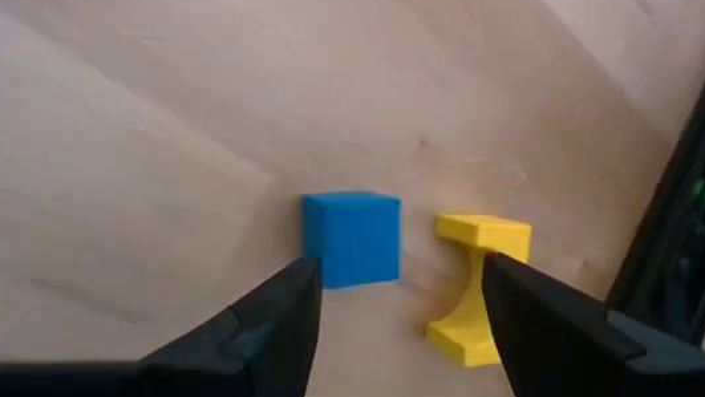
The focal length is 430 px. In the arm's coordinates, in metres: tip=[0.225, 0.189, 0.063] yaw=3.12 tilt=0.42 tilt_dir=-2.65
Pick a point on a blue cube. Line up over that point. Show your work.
Blue cube: at (351, 219)
Where the gripper would land: (352, 233)
Gap right in the picture ~ 0.000 m
Gap up in the picture ~ 0.005 m
Picture right, in the arm's axes = (cos(yaw), sin(yaw)) = (cos(3.12), sin(3.12)) = (-1.000, 0.022)
Picture up, in the arm's axes = (-sin(yaw), cos(yaw)) = (-0.022, -1.000)
Move = gap right * picture right + gap up * picture up = 0.000 * (-1.000, 0.022) + 0.005 * (-0.022, -1.000) = (0.000, -0.005) m
Goal = tip + move = (0.225, 0.189) + (0.000, -0.005) = (0.225, 0.184) m
Distance to move = sqrt(0.000**2 + (-0.005)**2) = 0.005 m
Lined up already (within 0.02 m)? 0.005 < 0.02, so yes
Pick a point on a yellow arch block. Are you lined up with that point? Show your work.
Yellow arch block: at (483, 233)
Where the gripper would land: (352, 233)
Gap right in the picture ~ 0.059 m
Gap up in the picture ~ -0.006 m
Picture right, in the arm's axes = (cos(yaw), sin(yaw)) = (cos(3.12), sin(3.12)) = (-1.000, 0.022)
Picture up, in the arm's axes = (-sin(yaw), cos(yaw)) = (-0.022, -1.000)
Move = gap right * picture right + gap up * picture up = 0.059 * (-1.000, 0.022) + (-0.006) * (-0.022, -1.000) = (-0.059, 0.007) m
Goal = tip + move = (0.225, 0.189) + (-0.059, 0.007) = (0.166, 0.196) m
Distance to move = sqrt((-0.059)**2 + 0.007**2) = 0.059 m
Lined up (within 0.02 m)? 0.059 >= 0.02, so no
